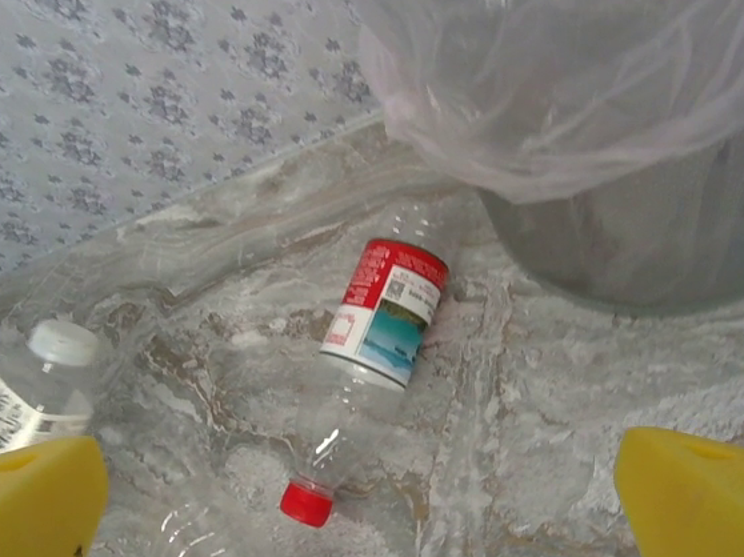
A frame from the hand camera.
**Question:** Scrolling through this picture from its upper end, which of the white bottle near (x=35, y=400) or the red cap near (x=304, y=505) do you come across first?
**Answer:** the white bottle

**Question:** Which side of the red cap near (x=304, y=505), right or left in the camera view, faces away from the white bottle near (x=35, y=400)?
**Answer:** right

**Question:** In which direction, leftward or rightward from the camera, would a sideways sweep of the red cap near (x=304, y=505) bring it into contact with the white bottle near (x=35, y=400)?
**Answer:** leftward

